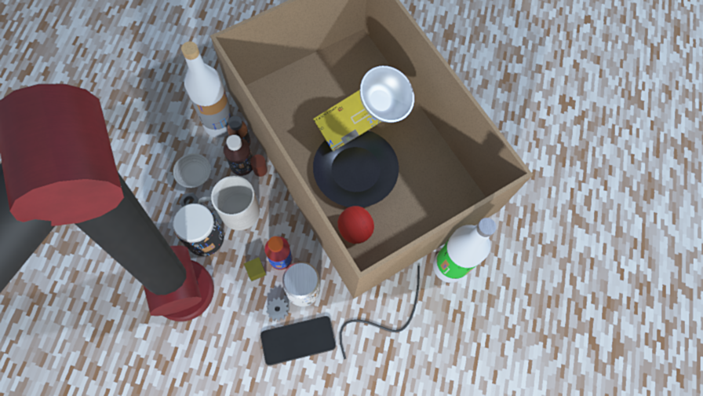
Prompt: Tell which is farther away: the surface at (361, 65) or the bottle @ (464, 251).
Response: The surface at (361, 65) lies farther out.

Prompt: Distance of the surface at (361, 65) relative to the jar @ (198, 229)? Roughly is fine.
Response: ~2 ft

Prompt: Using depth, how far is the surface at (302, 51) from the bottle @ (464, 251)? Roughly is fine.
Response: I'd say 2 ft.

Prompt: How far is the surface at (105, 160) to the cylinder @ (259, 165)? Roughly is fine.
Response: 2 ft or so.

Prompt: Find the depth of the jar @ (198, 229). Roughly is fine.
Response: It's about 4 ft away.

Prompt: Tell me if the surface at (500, 268) is beyond 10 ft from the camera. True or false?
Response: False.

Prompt: Along the camera's depth axis, how much farther is the surface at (302, 51) than the surface at (105, 160)? Roughly is fine.
Response: Just about 3 ft.

Prompt: The cylinder @ (259, 165) is how far from the camera? Roughly is fine.
Response: Estimated at 4 ft.

